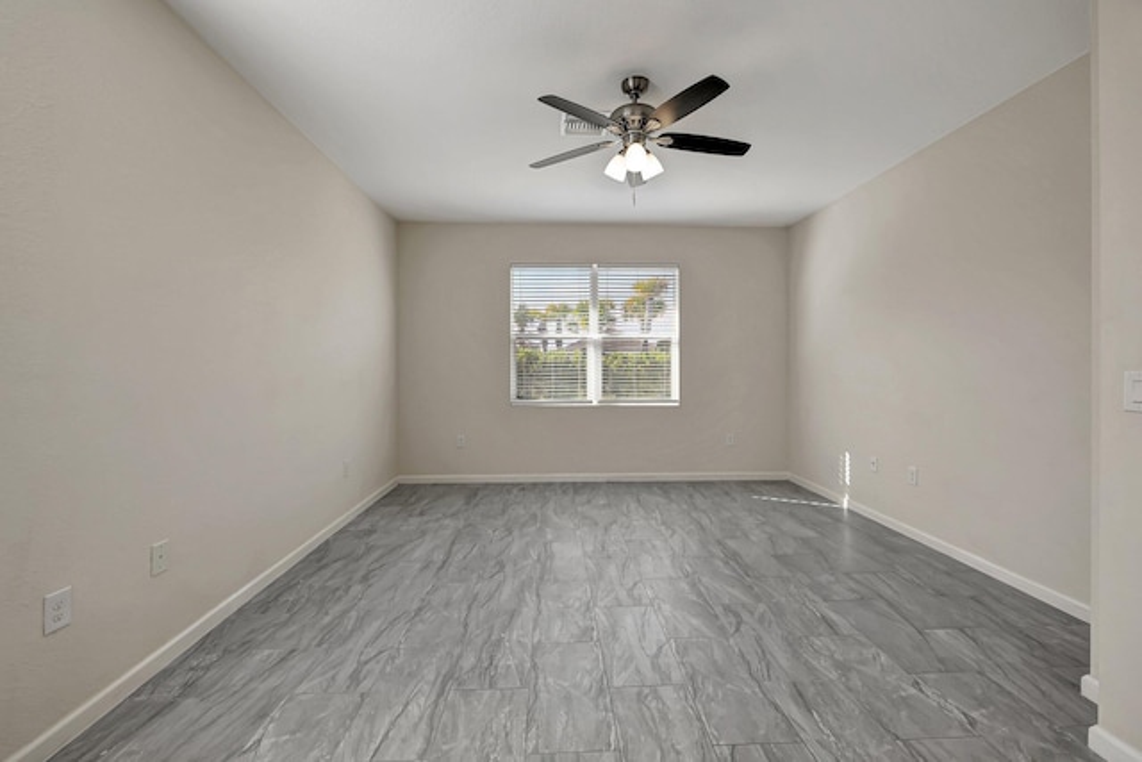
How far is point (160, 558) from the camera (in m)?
2.053
